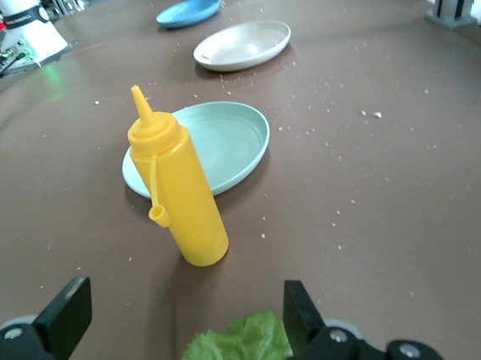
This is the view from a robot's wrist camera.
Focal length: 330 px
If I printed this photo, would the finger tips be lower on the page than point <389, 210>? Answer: yes
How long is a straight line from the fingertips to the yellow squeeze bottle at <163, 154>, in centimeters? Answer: 10 centimeters
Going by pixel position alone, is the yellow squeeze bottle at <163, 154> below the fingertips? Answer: no
